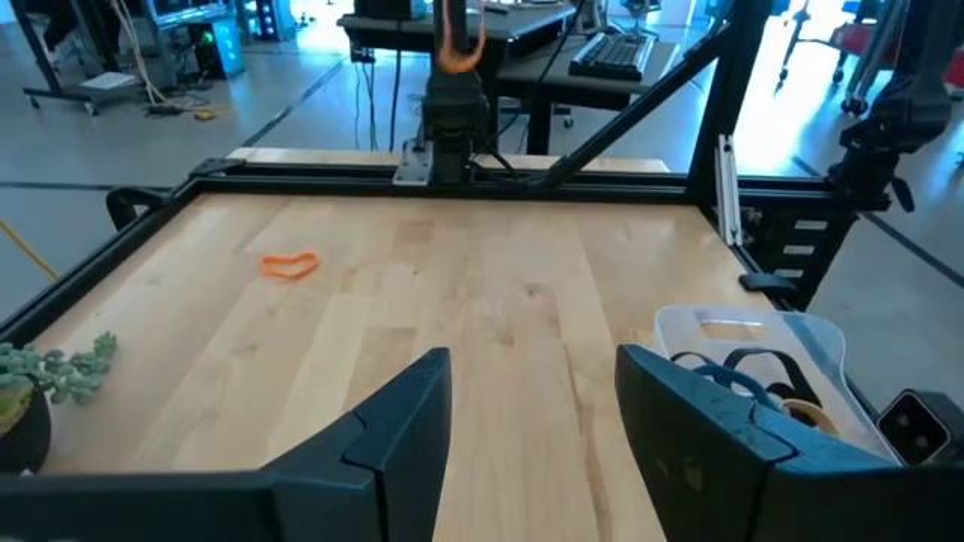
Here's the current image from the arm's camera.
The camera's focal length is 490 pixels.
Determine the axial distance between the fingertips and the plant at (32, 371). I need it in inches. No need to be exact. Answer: 7in
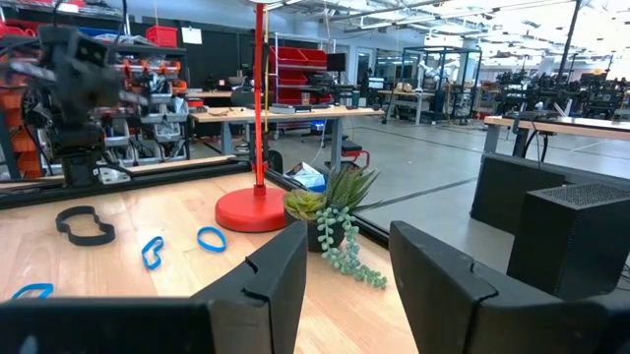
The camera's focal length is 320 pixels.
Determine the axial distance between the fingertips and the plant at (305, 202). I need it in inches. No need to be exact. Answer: 12in
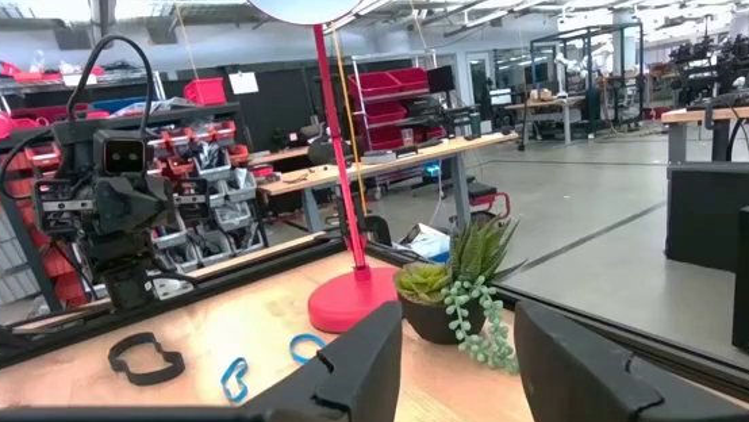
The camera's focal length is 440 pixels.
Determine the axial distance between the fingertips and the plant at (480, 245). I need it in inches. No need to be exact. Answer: 12in
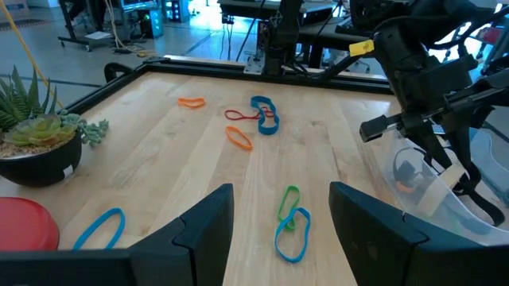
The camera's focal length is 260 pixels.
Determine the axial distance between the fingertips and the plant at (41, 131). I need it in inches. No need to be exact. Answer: 8in
